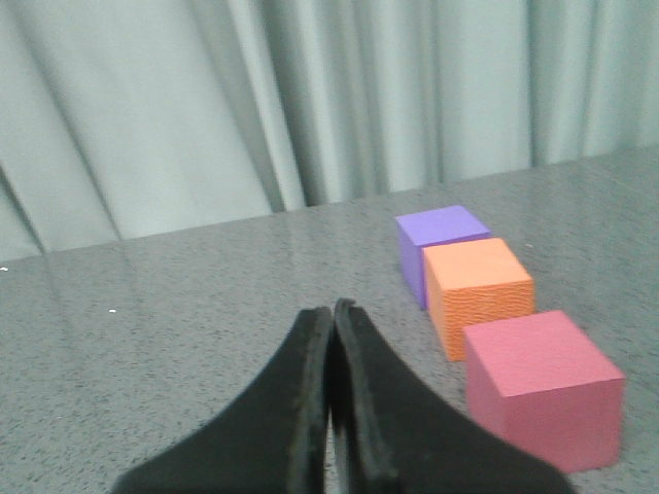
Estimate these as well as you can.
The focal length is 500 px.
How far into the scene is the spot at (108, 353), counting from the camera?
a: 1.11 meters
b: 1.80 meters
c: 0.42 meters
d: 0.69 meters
c
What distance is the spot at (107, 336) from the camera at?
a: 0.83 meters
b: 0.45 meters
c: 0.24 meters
b
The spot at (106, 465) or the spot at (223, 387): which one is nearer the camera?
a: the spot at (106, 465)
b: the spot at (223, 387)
a
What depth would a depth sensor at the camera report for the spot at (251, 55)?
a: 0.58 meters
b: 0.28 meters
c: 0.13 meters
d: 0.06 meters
a
